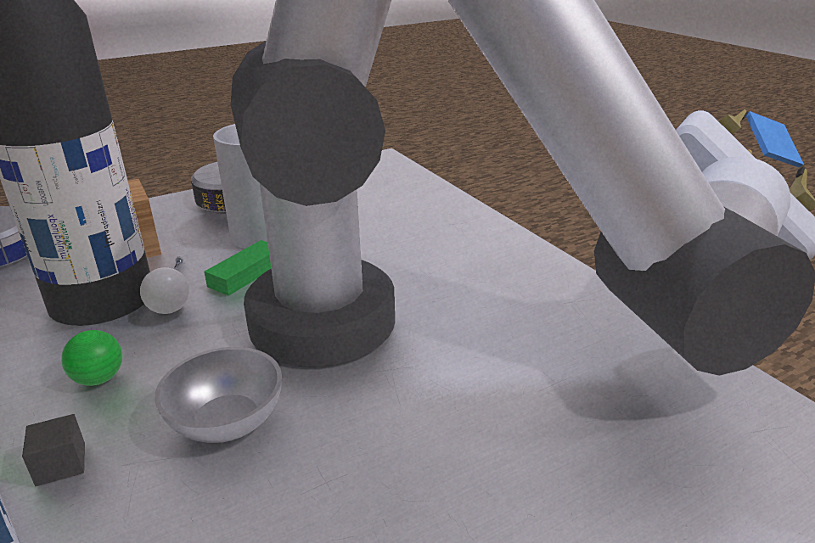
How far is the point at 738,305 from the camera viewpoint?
378mm

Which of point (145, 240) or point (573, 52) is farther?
point (145, 240)

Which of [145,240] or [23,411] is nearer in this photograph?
[23,411]

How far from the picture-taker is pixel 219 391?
455mm

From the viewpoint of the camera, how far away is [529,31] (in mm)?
367

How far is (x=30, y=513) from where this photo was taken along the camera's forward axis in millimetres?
374

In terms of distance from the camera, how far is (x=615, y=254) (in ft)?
1.42

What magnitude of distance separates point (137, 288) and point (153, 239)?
9.3 cm

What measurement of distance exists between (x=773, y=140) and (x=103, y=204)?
0.57 meters

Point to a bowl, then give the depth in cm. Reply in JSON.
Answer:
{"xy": [219, 394], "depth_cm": 45.4}

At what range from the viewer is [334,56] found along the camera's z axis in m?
0.40

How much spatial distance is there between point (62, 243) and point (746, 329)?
48.7 centimetres

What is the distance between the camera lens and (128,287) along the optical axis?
545 mm

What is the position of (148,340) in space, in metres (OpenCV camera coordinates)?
(-0.207, 0.055, 0.519)

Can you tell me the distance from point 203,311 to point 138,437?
0.486 feet

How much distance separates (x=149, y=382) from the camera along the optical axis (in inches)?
18.69

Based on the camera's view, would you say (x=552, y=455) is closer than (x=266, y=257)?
Yes

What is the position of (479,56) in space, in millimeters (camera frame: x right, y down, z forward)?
(491, -1474, 4443)
